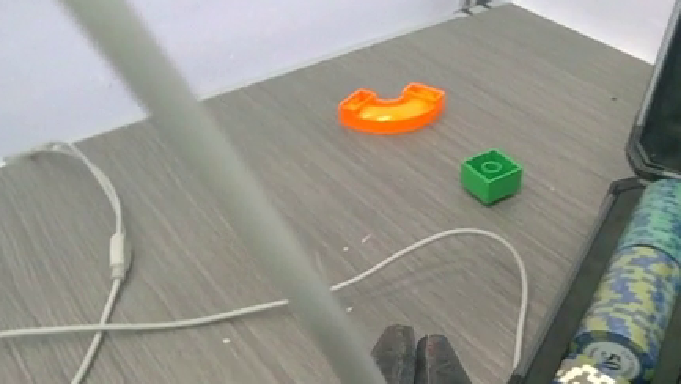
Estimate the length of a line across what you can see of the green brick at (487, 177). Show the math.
True span ≈ 4.2 cm
Edge pixels: (464, 189), (516, 163)
Span in the image = √((516 − 464)² + (189 − 163)²) = 58 px
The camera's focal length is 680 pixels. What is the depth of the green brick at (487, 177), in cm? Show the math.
Distance from the camera = focal length × true span / span in the image = 680 × 4.2 / 58 = 49.2 cm
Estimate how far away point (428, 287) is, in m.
0.424
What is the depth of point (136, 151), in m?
0.536
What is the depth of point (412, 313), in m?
0.407
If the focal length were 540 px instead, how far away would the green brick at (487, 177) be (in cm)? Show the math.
Distance from the camera = focal length × true span / span in the image = 540 × 4.2 / 58 = 39.1 cm
